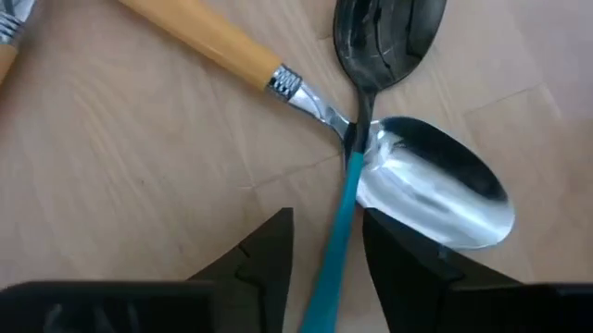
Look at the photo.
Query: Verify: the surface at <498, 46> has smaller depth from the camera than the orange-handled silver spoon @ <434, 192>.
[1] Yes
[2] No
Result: 2
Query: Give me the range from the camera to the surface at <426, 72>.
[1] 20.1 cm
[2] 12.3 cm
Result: 2
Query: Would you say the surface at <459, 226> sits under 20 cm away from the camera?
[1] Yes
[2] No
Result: 1
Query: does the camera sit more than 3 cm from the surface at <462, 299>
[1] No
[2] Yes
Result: 2
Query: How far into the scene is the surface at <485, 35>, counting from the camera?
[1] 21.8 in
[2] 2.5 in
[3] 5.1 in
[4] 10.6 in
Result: 3
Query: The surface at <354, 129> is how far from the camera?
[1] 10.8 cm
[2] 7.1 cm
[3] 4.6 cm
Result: 1
